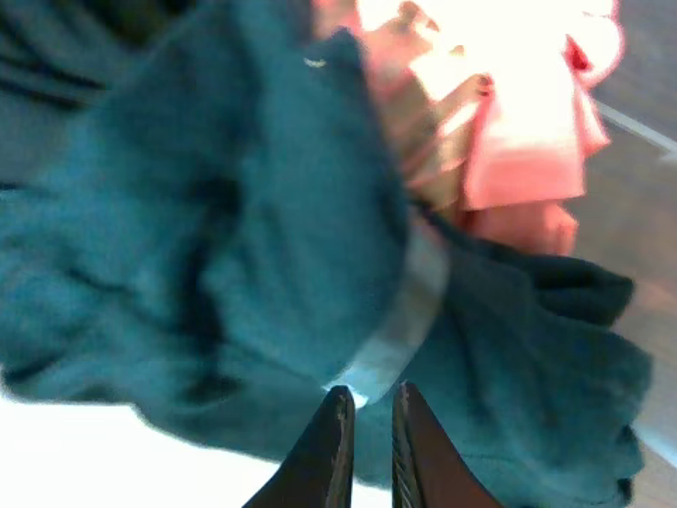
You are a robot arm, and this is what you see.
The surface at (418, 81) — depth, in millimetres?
Depth: 133 millimetres.
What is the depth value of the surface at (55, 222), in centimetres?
12.3 centimetres.
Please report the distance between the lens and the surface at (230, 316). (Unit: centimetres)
It's roughly 12.5 centimetres from the lens.
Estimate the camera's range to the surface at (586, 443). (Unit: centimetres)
Roughly 11.6 centimetres from the viewpoint.
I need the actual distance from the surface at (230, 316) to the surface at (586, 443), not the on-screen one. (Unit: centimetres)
That's roughly 10.0 centimetres.
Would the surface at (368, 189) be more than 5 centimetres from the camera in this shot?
Yes.
